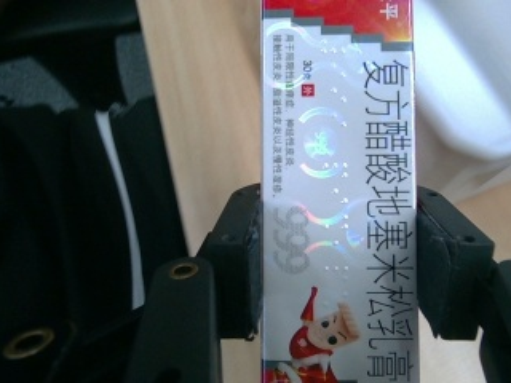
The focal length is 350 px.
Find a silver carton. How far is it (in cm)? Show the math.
Position in the image: (337, 160)
Endpoints: (260, 192), (415, 190)
Span in pixels = sqrt((415 - 260)**2 + (192 - 190)**2) = 155 px
Real span ~ 4.0 cm
Distance from the camera = focal length * real span / span in pixels = 350 * 4.0 / 155 = 9.0 cm
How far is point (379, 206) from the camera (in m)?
0.089
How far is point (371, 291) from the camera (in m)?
0.087
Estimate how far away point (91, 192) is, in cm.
33.7
